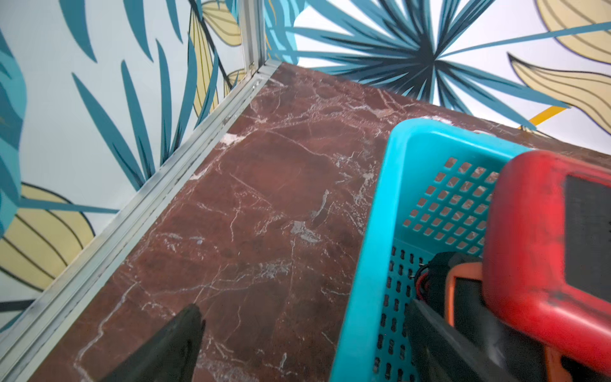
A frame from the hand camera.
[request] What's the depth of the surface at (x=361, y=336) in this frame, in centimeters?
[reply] 8 centimeters
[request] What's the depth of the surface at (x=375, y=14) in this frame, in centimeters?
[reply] 33 centimeters
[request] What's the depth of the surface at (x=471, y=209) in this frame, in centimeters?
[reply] 18 centimeters
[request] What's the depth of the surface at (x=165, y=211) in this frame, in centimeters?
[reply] 22 centimeters
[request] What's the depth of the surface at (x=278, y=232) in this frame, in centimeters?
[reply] 21 centimeters
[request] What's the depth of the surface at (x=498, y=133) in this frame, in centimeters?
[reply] 34 centimeters
